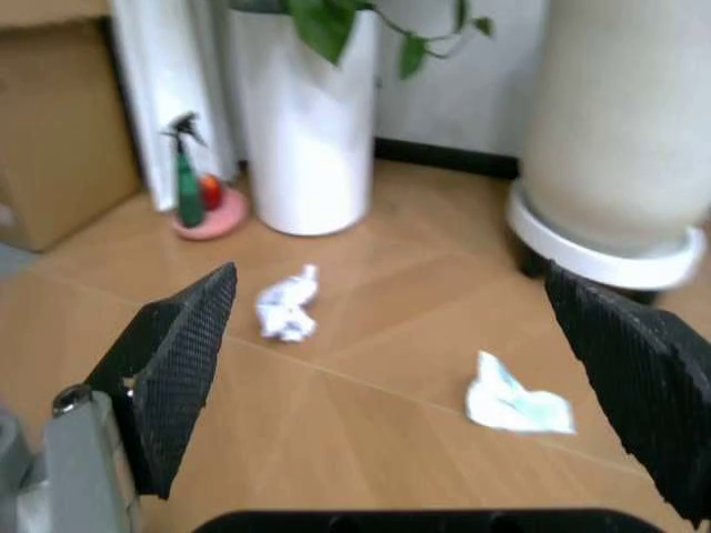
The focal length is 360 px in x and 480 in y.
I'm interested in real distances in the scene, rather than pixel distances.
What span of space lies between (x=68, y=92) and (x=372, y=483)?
41.17 inches

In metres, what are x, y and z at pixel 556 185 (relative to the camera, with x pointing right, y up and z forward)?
(0.433, 0.132, 0.749)

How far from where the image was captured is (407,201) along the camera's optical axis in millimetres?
1123

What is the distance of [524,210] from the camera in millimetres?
847

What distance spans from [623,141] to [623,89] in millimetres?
68

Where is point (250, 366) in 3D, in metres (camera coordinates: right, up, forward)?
(-0.192, -0.139, 0.673)

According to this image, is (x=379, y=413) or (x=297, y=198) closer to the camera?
(x=379, y=413)

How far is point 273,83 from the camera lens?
821 mm

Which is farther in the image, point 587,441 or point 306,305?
point 306,305

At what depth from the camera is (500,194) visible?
45.35 inches

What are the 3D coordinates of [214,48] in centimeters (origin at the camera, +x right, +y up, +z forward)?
(-40.1, 48.4, 103.5)

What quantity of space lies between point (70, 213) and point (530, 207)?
1.215 m

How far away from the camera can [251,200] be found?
3.705 feet

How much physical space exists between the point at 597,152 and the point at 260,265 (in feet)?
2.445

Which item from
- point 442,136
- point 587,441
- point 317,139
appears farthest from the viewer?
point 442,136

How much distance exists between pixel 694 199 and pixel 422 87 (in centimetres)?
79.1

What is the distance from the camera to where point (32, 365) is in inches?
26.51

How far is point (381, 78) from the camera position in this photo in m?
1.258

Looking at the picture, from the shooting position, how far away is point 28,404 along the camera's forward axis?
61.4cm

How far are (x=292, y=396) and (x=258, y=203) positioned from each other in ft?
1.718

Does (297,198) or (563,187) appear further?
(297,198)

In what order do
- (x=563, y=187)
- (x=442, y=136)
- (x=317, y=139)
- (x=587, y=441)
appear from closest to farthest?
(x=587, y=441) < (x=563, y=187) < (x=317, y=139) < (x=442, y=136)

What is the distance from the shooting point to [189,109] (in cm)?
99.1
